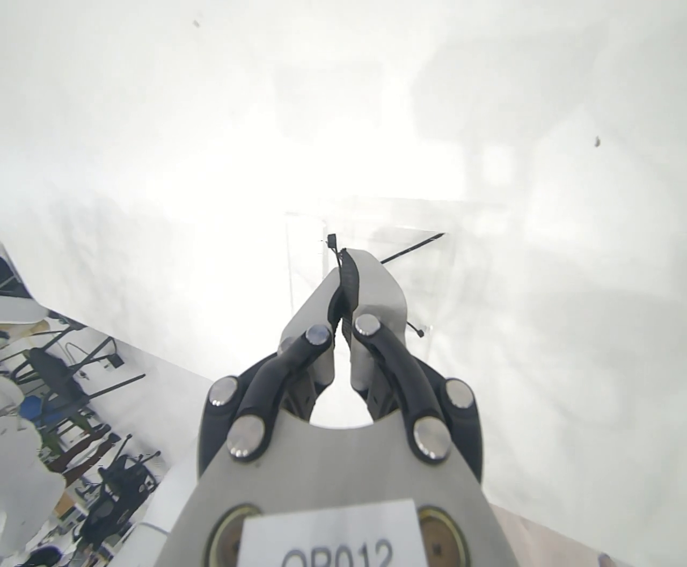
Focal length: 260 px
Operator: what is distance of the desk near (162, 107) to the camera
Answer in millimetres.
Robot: 193 mm
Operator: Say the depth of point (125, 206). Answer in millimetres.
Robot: 260 mm
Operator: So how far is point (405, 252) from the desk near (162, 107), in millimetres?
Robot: 226 mm
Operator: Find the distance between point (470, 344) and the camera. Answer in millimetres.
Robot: 171 mm
